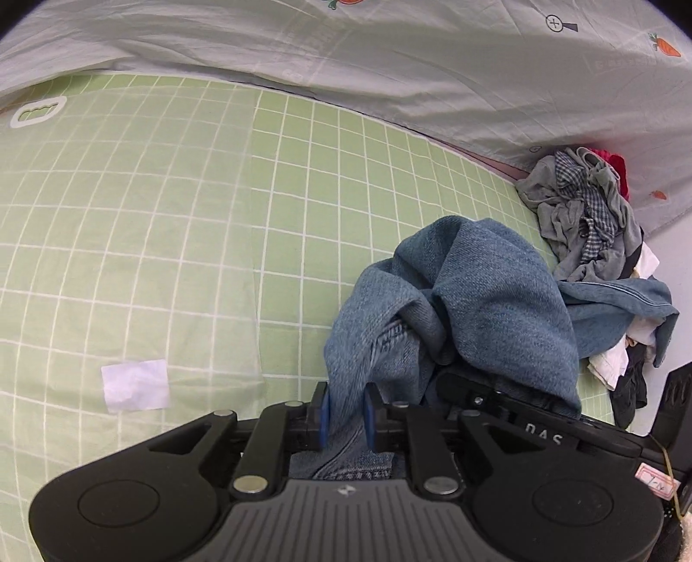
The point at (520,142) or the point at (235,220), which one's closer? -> The point at (235,220)
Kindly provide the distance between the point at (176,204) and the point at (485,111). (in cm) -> 48.4 cm
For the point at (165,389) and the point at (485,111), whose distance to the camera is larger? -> The point at (485,111)
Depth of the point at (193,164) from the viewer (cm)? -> 29.7 cm
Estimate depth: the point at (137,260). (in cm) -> 24.3 cm
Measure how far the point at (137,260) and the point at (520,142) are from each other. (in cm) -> 60.4 cm
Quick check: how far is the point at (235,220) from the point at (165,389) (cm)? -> 17.2 cm
